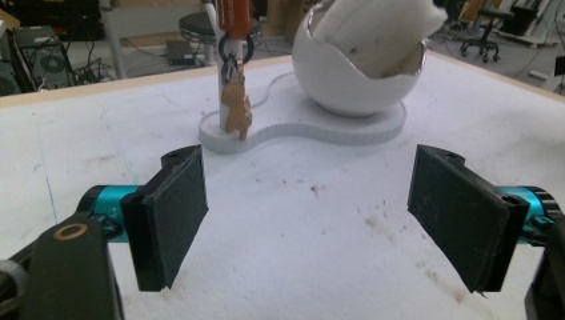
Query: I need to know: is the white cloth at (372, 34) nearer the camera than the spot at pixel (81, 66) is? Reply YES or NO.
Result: YES
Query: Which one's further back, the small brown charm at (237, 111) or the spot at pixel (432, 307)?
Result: The small brown charm at (237, 111).
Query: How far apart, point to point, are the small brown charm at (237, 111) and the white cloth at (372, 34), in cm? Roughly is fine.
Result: ~15 cm
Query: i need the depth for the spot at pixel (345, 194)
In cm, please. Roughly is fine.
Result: Estimated at 24 cm.
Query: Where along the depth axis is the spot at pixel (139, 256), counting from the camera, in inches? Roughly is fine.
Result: About 3 in from the camera.
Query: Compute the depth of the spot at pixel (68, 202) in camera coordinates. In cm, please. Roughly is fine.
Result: The camera is 20 cm from the spot at pixel (68, 202).
